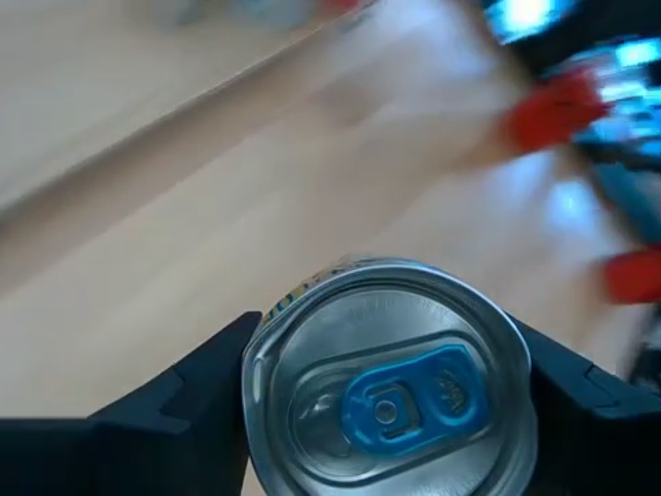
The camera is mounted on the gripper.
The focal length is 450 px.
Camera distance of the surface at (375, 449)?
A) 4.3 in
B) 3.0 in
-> B) 3.0 in
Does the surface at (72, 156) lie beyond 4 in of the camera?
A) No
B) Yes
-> B) Yes
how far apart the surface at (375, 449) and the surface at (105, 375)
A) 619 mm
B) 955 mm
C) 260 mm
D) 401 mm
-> C) 260 mm
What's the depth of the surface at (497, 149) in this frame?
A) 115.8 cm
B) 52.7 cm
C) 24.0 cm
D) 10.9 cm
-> B) 52.7 cm
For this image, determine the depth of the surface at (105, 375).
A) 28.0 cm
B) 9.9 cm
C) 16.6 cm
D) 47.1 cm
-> A) 28.0 cm
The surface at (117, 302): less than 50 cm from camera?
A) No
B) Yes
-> B) Yes
